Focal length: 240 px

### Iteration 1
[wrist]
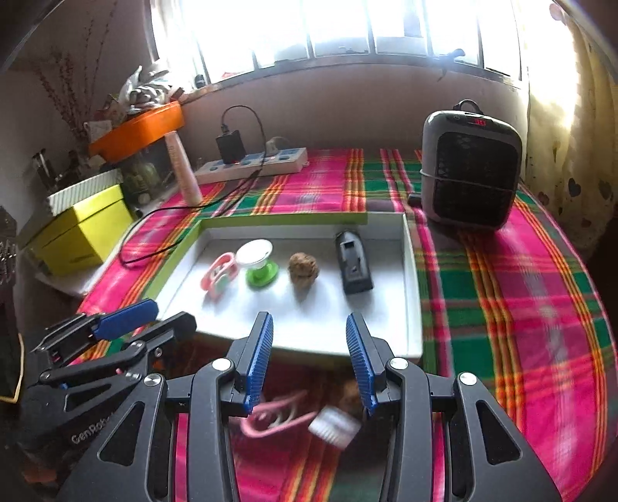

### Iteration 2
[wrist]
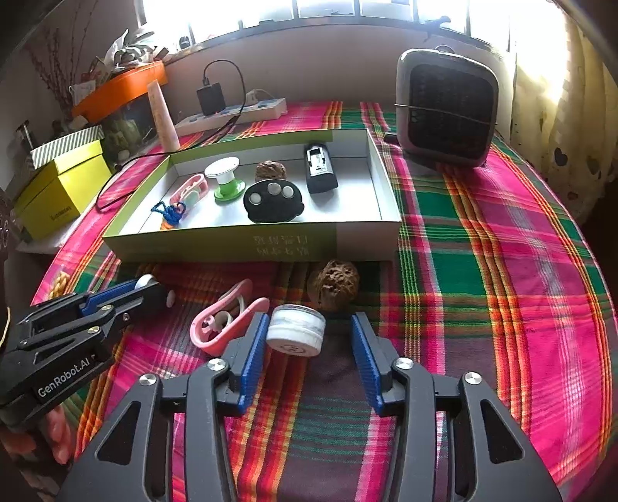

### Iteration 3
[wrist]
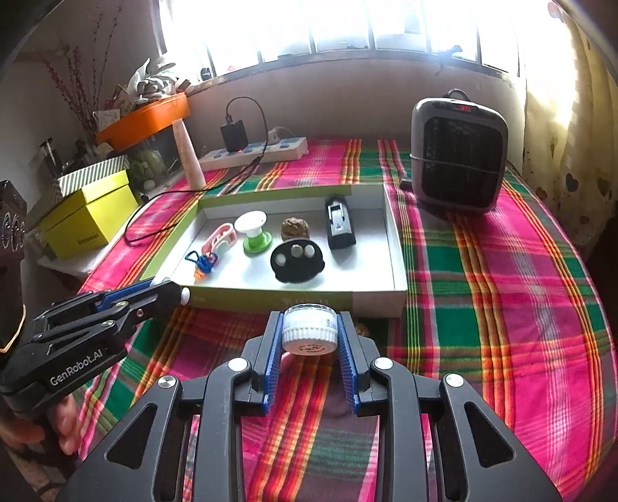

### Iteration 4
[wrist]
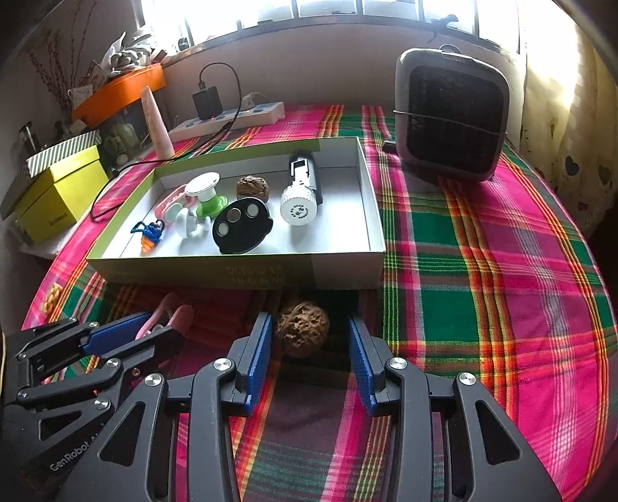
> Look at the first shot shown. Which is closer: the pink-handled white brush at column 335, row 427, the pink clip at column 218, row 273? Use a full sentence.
Of the pink-handled white brush at column 335, row 427 and the pink clip at column 218, row 273, the shallower in depth is the pink-handled white brush.
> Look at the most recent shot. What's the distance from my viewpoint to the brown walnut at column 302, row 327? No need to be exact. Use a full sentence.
The brown walnut at column 302, row 327 lies at roughly 107 mm from the camera.
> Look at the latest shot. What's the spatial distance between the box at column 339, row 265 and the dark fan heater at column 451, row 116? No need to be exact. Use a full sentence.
The actual distance between the box at column 339, row 265 and the dark fan heater at column 451, row 116 is close to 179 mm.
